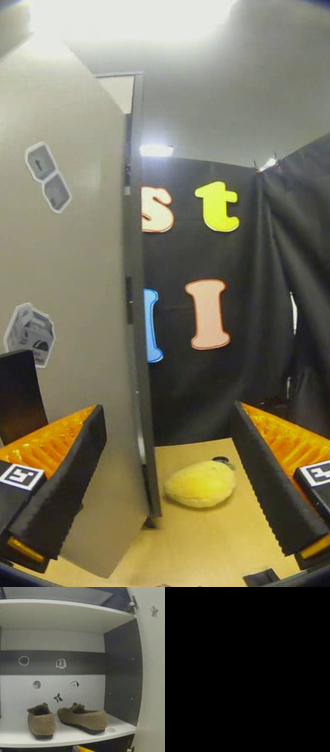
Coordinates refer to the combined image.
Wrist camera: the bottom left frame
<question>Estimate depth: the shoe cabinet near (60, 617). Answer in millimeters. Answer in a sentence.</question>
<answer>The distance between the lens and the shoe cabinet near (60, 617) is 515 millimeters.</answer>
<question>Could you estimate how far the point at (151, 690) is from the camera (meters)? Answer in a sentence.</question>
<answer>The distance from the camera to the point at (151, 690) is 0.438 meters.</answer>
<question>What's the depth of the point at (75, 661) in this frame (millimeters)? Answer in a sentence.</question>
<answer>The camera is separated from the point at (75, 661) by 689 millimeters.</answer>
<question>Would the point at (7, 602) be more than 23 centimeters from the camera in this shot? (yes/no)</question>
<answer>yes</answer>
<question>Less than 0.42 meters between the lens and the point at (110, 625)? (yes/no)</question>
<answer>no</answer>
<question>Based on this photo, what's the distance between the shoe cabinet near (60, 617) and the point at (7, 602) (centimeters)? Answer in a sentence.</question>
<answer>Taking depth into account, the shoe cabinet near (60, 617) and the point at (7, 602) are 21.7 centimeters apart.</answer>
